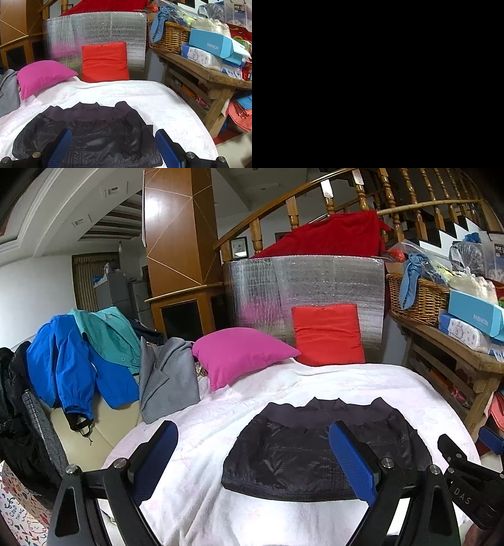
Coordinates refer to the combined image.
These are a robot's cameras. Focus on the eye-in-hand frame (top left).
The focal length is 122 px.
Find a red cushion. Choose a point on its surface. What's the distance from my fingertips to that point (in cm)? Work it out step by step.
Where the fingertips would meet: at (113, 129), depth: about 12.9 cm
Red cushion: at (104, 63), depth: about 95.6 cm
Forward = object depth - fingertip depth = 95.6 - 12.9 = 82.7 cm
Right of the fingertips: about -6.3 cm
Down from the fingertips: about -29.6 cm
Straight-line distance = sqrt(forward^2 + right^2 + down^2) = sqrt(82.7^2 + (-6.3)^2 + (-29.6)^2) = 88.1 cm
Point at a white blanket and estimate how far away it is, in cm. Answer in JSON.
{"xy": [150, 99], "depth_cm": 65.7}
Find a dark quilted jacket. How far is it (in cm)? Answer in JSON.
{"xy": [88, 141], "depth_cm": 34.4}
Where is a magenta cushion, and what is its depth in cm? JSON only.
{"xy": [42, 75], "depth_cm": 62.6}
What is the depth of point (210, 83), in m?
0.411
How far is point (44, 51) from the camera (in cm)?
101.0
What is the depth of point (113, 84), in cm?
84.0
